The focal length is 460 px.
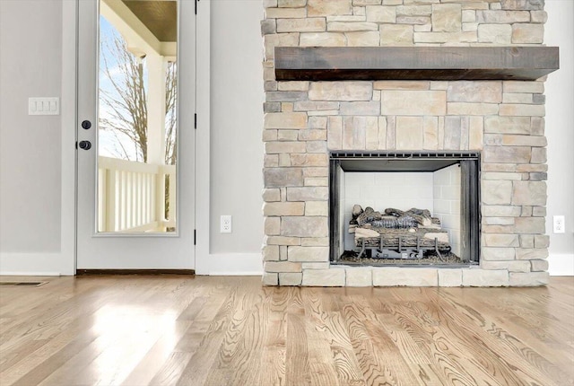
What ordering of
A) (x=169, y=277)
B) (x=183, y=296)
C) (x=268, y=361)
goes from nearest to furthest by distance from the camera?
(x=268, y=361)
(x=183, y=296)
(x=169, y=277)

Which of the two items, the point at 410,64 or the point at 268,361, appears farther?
the point at 410,64

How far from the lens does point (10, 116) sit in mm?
3074

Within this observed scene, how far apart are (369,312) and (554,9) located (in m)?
2.42

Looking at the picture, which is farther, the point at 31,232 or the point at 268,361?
the point at 31,232

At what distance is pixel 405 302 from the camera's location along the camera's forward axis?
224cm

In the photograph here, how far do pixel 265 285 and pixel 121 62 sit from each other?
1756 mm

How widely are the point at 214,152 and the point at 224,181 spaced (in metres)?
0.21

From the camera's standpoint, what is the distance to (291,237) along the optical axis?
266cm

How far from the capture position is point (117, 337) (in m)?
1.69

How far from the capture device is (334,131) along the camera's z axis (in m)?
2.65

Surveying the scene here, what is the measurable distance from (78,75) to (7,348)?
6.69ft

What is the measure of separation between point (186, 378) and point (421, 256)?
189 cm

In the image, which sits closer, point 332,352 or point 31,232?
point 332,352

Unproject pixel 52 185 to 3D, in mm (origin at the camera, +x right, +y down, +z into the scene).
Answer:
(-1561, -51, 3070)

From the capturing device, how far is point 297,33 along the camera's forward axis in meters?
2.66

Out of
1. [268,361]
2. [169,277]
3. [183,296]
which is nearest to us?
[268,361]

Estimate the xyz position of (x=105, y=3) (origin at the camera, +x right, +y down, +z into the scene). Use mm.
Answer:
(-1215, -1268, 3084)

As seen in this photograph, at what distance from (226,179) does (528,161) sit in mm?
1829

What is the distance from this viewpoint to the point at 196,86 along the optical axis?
303 centimetres

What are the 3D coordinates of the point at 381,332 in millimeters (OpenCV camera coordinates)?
(357, 526, 1739)

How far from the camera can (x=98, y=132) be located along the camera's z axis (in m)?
3.07

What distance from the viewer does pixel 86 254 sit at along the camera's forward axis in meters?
3.05
